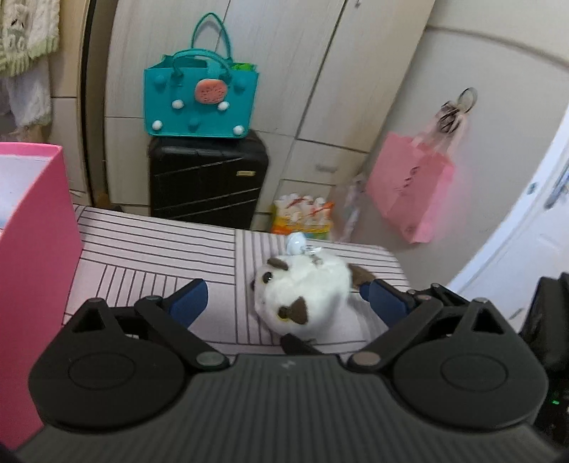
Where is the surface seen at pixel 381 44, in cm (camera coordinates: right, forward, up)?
(34.3, 76.2, 63.2)

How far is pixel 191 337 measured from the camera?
0.234 ft

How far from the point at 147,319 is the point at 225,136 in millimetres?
699

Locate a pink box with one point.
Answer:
(32, 249)

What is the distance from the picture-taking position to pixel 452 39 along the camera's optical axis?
645 mm

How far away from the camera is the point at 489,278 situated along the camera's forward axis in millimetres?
664

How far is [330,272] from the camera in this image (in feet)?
0.66

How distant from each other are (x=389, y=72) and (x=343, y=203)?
0.58 metres

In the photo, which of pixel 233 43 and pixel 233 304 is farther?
pixel 233 43

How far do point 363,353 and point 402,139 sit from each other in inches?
34.35

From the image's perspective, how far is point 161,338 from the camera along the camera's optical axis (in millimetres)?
69

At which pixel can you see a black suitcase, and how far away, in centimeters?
[208,182], 72.5 centimeters

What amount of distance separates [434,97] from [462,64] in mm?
171

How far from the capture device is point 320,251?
0.22m

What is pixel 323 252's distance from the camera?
0.715ft

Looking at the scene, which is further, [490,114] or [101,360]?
[490,114]

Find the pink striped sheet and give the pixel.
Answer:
(153, 249)

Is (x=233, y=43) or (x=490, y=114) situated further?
(x=233, y=43)

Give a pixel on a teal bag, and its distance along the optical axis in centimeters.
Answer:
[201,100], 59.4 centimeters

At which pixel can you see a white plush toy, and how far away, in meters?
(302, 292), 0.186 meters

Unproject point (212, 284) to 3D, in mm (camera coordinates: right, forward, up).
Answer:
(-68, 235, -60)

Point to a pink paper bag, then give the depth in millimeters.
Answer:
[409, 189], 759 millimeters

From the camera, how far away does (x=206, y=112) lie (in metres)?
0.64
